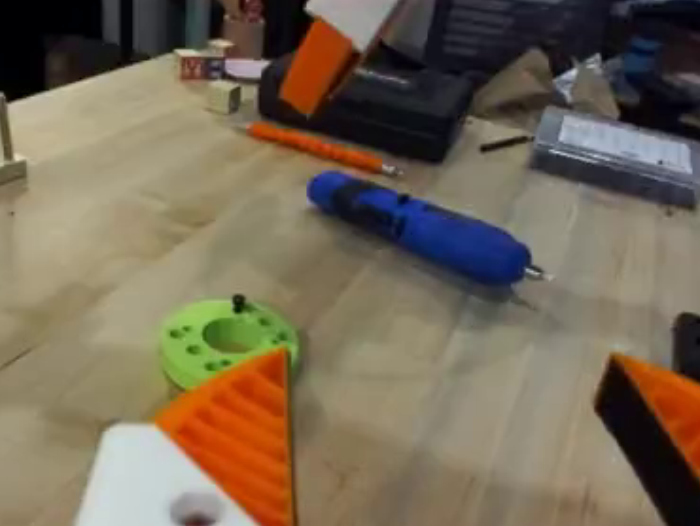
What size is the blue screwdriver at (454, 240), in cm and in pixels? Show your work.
Real size ≈ 22.4 cm
Edges: (309, 183), (550, 279)
Size in the image = √((550 - 309)² + (279 - 183)²) = 259 px
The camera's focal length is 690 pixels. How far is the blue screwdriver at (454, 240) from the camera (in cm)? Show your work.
Depth = focal length × real size / size in the image = 690 × 22.4 / 259 = 59.7 cm
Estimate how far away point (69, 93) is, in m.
0.81
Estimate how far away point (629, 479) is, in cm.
40.6
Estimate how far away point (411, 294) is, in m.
0.55
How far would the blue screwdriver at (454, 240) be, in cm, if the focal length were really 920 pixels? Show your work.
Depth = focal length × real size / size in the image = 920 × 22.4 / 259 = 79.6 cm
